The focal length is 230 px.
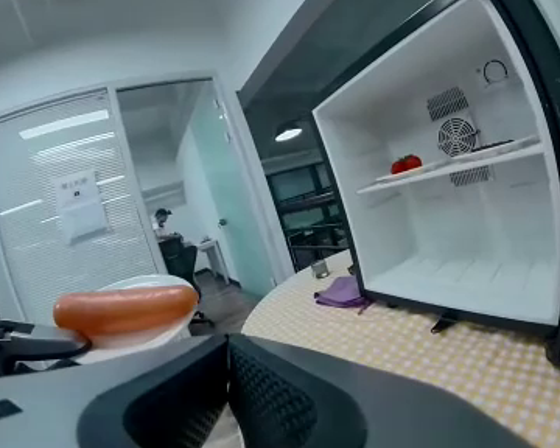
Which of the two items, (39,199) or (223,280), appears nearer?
(39,199)

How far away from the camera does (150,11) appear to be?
144.6 centimetres

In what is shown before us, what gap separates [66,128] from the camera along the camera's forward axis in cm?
116.6

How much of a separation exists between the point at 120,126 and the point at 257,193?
1174 mm

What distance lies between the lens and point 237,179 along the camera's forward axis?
1.982 meters

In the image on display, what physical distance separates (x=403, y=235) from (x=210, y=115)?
2004 millimetres

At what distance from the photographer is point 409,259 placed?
1.814ft

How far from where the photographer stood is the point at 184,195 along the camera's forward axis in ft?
11.635

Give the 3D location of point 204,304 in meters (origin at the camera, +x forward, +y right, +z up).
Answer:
(2.729, -0.911, -1.003)

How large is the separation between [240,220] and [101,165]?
4.165ft

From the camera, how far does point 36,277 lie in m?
1.016

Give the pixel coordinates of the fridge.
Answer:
(464,206)

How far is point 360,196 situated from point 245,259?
1.994m

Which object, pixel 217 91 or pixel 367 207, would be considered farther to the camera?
pixel 217 91

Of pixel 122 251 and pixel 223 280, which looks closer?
pixel 122 251

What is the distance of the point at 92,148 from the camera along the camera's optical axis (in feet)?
4.186

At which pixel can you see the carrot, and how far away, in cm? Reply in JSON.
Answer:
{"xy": [125, 308], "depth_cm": 17.8}

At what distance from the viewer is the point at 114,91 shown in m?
1.348

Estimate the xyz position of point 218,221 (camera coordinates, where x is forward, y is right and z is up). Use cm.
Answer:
(268.0, -71.1, 2.8)
